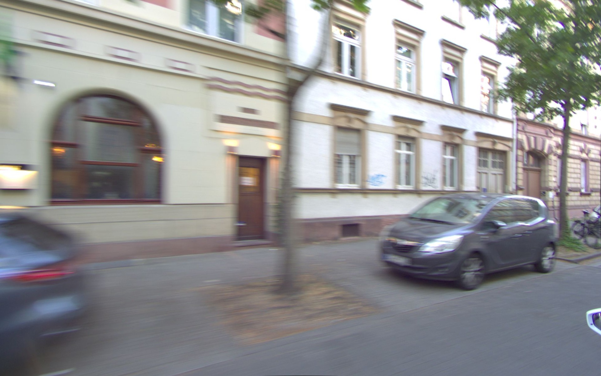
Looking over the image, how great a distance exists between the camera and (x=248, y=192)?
8.53m

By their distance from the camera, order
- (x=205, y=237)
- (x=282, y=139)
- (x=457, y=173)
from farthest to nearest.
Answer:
1. (x=457, y=173)
2. (x=205, y=237)
3. (x=282, y=139)

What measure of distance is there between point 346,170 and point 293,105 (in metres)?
6.51

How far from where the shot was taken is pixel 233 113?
791 cm

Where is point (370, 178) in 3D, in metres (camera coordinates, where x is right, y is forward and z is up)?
(2.25, 10.28, 0.38)

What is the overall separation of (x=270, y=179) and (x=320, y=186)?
1.57 m

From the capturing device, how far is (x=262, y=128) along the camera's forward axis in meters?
8.28

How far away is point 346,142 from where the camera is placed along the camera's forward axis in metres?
10.0

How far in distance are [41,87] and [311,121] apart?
6.17m

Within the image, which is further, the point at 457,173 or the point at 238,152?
the point at 457,173

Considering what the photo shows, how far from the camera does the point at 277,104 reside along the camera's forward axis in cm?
440

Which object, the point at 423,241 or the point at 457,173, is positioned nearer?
the point at 423,241

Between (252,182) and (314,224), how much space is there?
85.6 inches

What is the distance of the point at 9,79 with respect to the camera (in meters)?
5.63

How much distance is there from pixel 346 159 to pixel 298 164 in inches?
95.0

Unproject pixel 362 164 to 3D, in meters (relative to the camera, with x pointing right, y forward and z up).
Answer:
(1.96, 10.14, 0.80)

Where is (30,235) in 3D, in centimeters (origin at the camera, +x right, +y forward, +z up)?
(-232, 263, -37)

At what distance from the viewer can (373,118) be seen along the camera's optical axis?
34.0ft

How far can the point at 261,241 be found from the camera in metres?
8.33

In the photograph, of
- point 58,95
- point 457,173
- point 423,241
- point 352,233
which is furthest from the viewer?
point 457,173

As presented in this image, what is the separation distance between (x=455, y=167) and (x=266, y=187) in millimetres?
8673

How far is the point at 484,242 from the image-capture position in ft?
17.6
